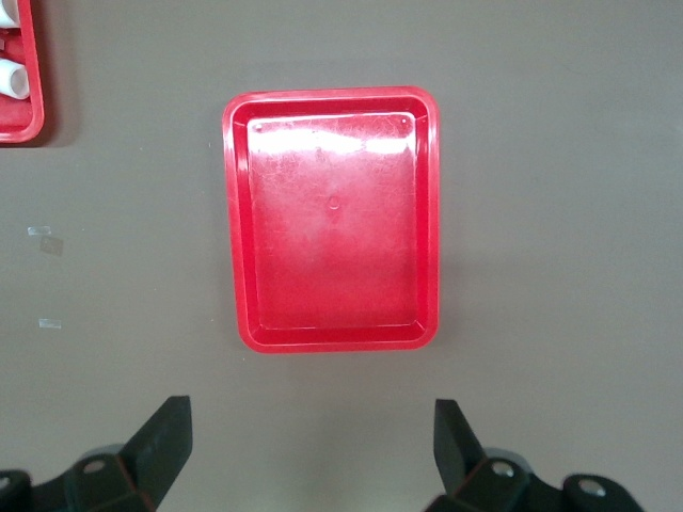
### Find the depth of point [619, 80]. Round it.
20 in

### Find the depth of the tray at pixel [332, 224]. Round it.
22 in

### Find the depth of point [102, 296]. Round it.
23 in

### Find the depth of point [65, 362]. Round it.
23 in

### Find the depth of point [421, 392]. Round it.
23 in

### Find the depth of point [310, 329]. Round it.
23 in

